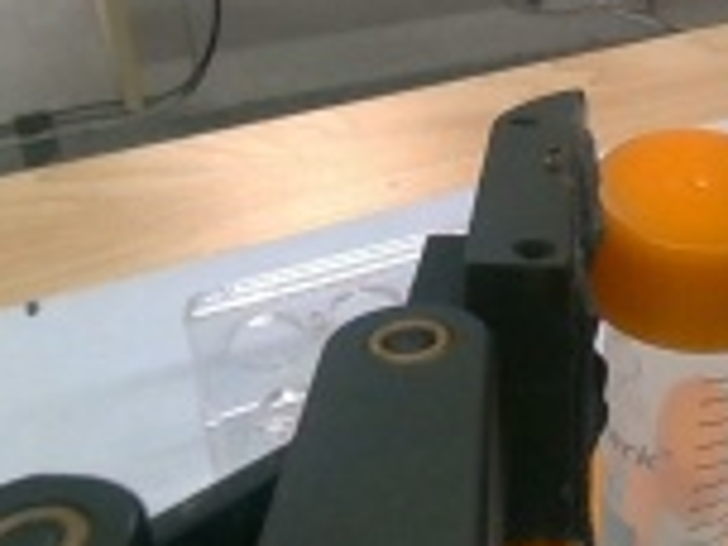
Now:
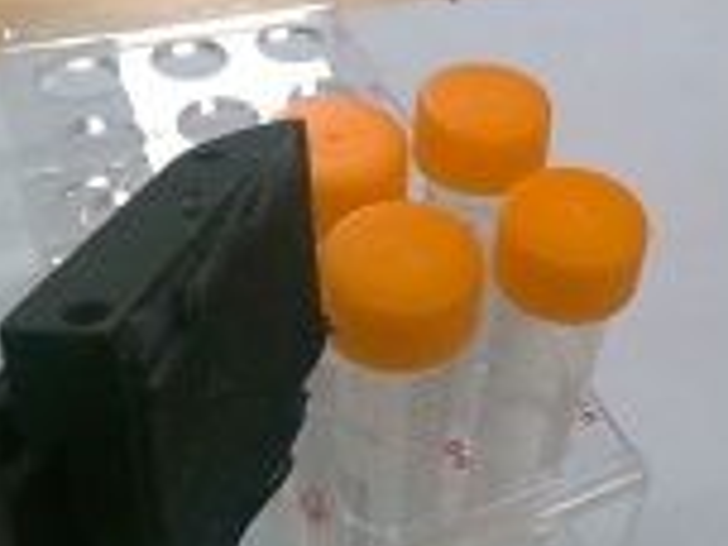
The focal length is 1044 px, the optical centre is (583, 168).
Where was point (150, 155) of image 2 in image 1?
hidden
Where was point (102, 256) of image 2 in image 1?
on the gripper
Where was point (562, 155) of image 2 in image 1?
hidden
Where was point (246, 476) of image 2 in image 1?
on the gripper
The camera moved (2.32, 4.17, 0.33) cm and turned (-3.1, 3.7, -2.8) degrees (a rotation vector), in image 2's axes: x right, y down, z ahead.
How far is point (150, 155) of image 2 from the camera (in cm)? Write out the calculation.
Match in image 1: hidden, so can't triangulate
Depth ≈ 21.4 cm
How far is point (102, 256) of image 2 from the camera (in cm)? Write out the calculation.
Match in image 1: it moves with the camera, so can't triangulate
Depth ≈ 7.1 cm
